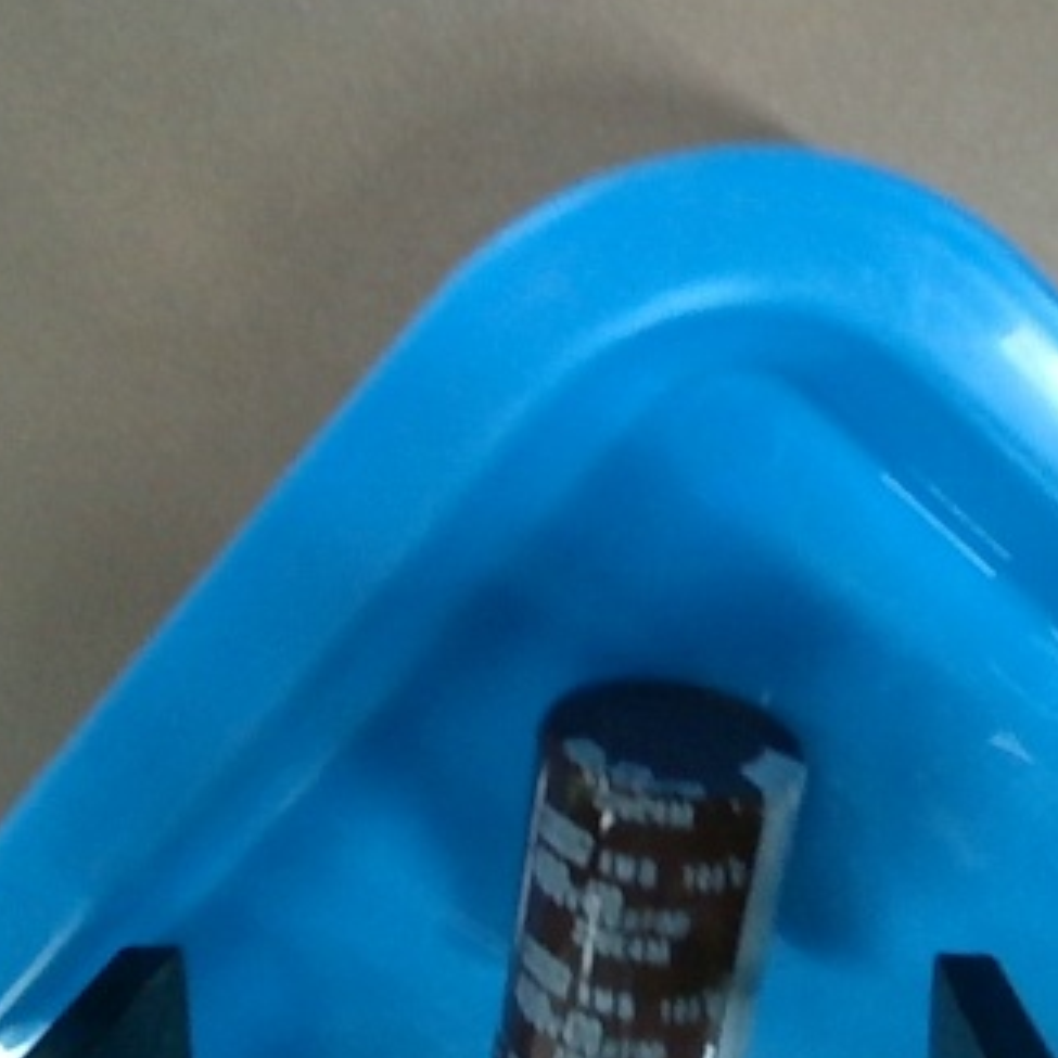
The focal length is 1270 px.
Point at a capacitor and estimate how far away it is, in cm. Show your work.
Pixel: (668, 789)
Endpoints: (523, 901), (771, 937)
Size in pixels = sqrt((771 - 523)^2 + (937 - 901)^2) = 251 px
True size ≈ 2.7 cm
Distance from the camera = focal length * true size / size in pixels = 1270 * 2.7 / 251 = 13.7 cm
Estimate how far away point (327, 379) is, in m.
0.144
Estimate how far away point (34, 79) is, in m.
0.135
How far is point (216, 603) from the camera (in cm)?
11.9
